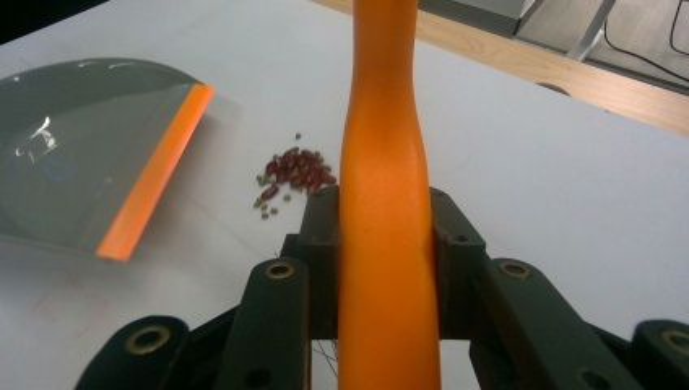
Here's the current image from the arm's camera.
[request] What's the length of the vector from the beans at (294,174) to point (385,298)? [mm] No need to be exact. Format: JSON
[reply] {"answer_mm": 215}
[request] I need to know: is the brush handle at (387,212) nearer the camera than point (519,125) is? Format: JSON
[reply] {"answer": true}
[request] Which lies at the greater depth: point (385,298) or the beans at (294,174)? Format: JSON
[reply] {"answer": "beans at (294,174)"}
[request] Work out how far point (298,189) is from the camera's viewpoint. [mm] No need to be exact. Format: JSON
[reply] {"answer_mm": 278}
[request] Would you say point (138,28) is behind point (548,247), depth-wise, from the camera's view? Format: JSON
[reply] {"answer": true}
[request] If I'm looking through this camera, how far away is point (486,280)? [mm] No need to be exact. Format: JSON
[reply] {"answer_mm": 71}
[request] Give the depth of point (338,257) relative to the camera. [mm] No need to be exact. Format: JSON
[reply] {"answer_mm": 80}
